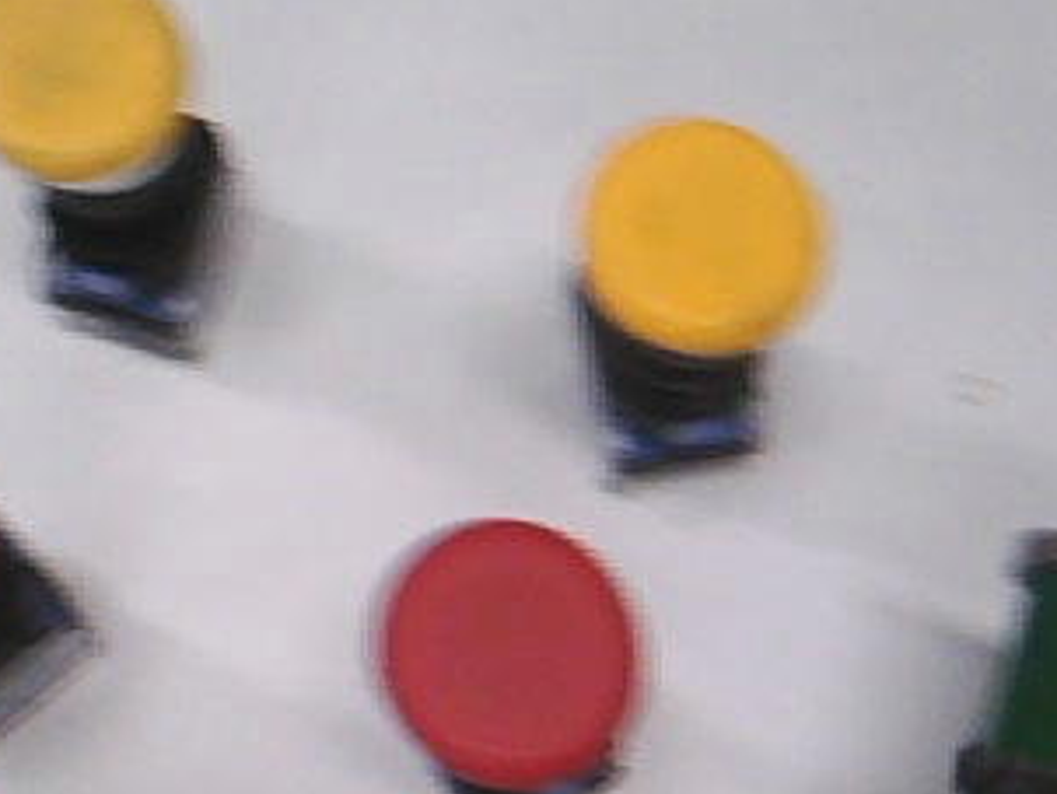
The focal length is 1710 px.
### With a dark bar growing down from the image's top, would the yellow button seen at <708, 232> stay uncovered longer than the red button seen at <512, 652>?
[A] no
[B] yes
[A] no

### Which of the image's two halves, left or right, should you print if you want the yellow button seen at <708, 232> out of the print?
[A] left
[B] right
[A] left

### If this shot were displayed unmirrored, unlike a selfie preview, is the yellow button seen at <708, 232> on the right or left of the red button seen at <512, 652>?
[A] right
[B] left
[A] right

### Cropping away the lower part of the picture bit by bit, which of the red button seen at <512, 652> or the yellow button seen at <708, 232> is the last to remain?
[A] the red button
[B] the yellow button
[B] the yellow button

